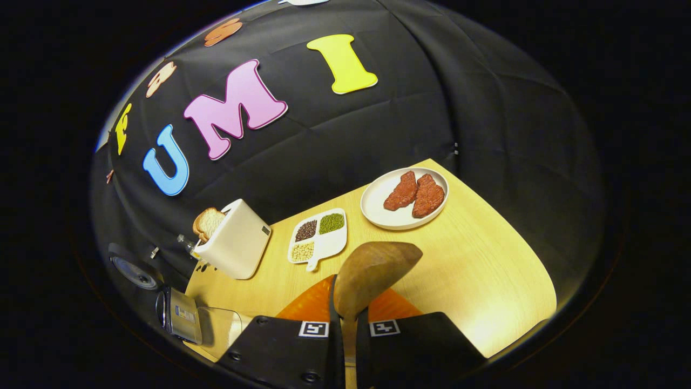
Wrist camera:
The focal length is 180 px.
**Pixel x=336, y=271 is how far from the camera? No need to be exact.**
30 cm.

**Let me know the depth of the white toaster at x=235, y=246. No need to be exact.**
36 cm.

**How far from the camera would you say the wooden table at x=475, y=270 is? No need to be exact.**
17 cm.

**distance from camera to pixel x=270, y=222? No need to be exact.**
67 cm.

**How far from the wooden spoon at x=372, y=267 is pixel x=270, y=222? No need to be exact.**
68 cm.

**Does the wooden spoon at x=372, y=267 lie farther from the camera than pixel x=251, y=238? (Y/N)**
N.

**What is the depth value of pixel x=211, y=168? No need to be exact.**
50 cm.

